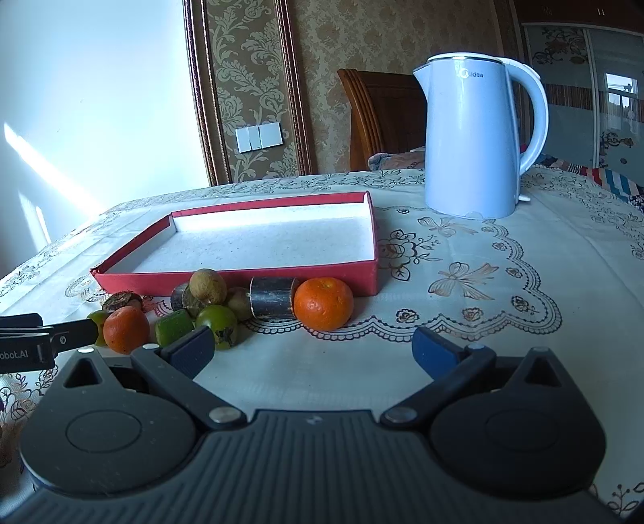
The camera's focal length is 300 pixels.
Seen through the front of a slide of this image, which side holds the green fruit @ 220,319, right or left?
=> left
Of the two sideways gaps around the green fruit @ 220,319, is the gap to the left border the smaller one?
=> yes
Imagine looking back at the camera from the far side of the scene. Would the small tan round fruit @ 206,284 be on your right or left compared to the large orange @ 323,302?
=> right
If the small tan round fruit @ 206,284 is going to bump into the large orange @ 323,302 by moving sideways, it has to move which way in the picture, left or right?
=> right
